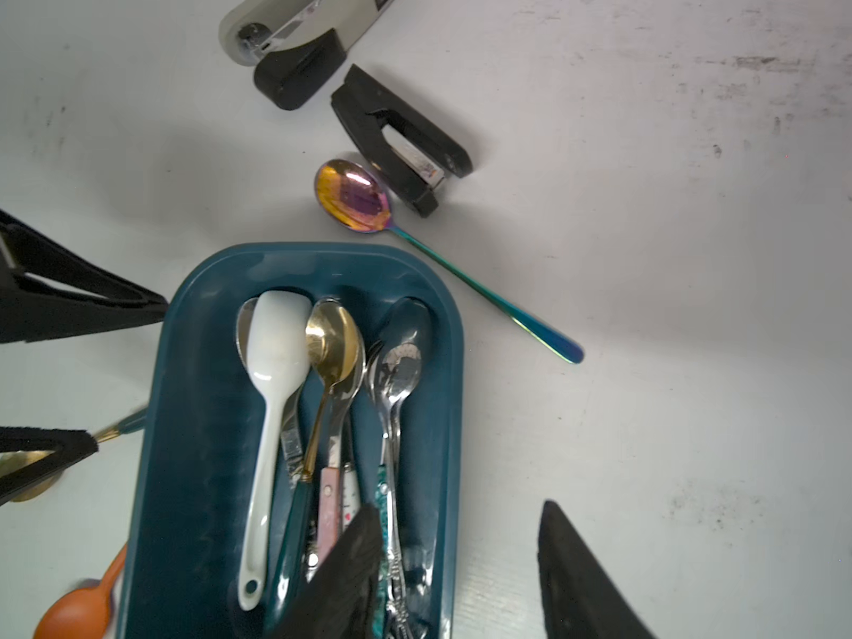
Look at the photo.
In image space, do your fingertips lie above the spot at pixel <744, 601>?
yes
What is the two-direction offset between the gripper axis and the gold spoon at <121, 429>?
235 millimetres left / 92 millimetres down
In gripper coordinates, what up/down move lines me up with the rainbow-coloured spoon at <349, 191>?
52 millimetres up
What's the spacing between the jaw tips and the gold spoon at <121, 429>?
about 284 millimetres
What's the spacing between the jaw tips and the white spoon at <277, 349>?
about 171 millimetres
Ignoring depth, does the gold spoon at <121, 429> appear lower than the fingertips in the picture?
no
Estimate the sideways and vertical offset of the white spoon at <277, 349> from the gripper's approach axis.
109 millimetres left / 29 millimetres down
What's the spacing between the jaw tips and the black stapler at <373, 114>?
about 231 millimetres
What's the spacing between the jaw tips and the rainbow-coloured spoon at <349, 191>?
about 203 millimetres
